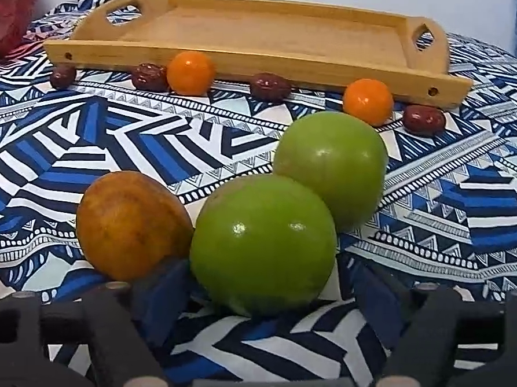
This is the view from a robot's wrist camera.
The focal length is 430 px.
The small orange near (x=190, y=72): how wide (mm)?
37 millimeters
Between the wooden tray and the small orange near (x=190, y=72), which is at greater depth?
the wooden tray
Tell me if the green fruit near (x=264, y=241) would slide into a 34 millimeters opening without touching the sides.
no
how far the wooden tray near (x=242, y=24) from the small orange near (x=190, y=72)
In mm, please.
205 millimeters
